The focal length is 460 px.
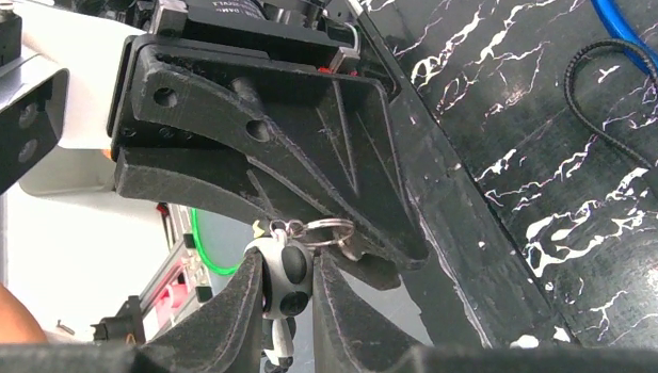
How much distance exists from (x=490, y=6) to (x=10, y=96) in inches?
16.38

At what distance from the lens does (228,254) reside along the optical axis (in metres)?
0.759

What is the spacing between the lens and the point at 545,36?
1.321ft

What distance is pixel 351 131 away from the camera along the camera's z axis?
0.193 metres

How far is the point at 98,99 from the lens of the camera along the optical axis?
170 mm

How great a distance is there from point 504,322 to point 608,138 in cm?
17.0

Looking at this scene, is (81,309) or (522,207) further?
(81,309)

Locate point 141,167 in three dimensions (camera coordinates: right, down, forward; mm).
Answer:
(-71, -7, 171)

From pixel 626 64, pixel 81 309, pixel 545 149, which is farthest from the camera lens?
pixel 81 309

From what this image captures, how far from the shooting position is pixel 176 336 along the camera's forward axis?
7.7cm

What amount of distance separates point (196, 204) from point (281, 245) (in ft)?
0.210

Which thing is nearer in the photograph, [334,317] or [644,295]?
[334,317]

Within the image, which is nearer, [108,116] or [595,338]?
[108,116]

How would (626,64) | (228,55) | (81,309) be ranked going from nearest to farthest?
(228,55), (626,64), (81,309)

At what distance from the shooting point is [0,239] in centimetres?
203.8

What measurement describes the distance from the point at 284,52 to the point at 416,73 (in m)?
0.337

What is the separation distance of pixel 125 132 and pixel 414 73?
38.5 centimetres

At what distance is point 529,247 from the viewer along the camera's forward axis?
0.395 m

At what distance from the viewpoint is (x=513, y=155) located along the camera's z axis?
0.414 m

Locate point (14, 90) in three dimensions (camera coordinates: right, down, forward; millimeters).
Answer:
(-100, -31, 140)

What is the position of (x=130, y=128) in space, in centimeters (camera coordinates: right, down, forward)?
(-7.5, -2.2, 16.9)

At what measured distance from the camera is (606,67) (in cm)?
36.6

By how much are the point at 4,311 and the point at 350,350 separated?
0.825 metres
